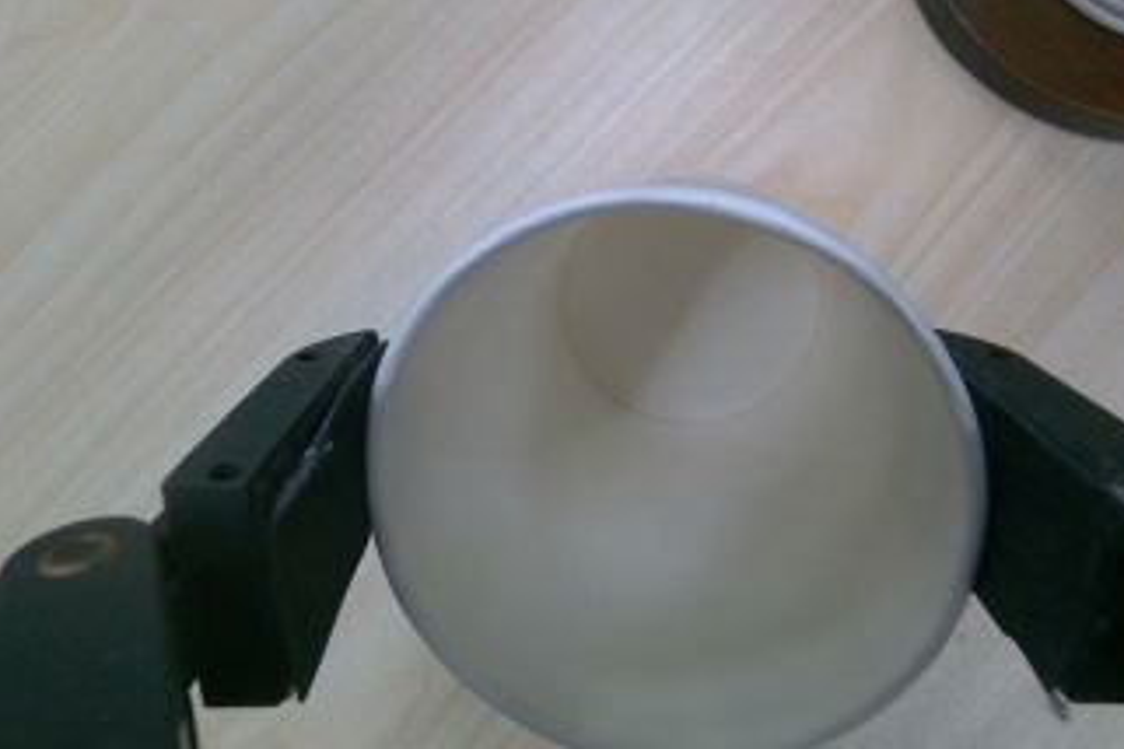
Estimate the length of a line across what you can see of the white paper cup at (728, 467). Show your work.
True size ≈ 6.3 cm
Edges: (372, 467), (982, 467)
Apparent size = 982 - 372 = 610 px
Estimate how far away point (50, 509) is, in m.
0.18
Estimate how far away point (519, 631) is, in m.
0.09
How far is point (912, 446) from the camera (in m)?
0.09
